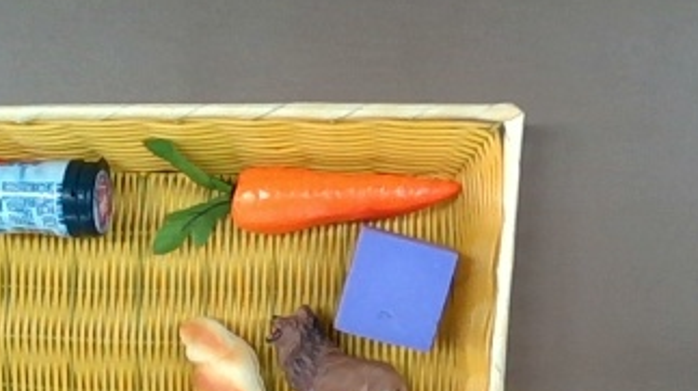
Which has fewer pixel columns between it and the image's left edge: the carrot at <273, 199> or the purple block at <396, 288>?
The carrot
With x increasing to the right across the image, is the x-coordinate of the purple block at <396, 288> greater than that of the carrot?
Yes
Standing equally far from each, which of the yellow basket at <27, 353> or the purple block at <396, 288> would call for the longer focal length to fill the shot?
The purple block
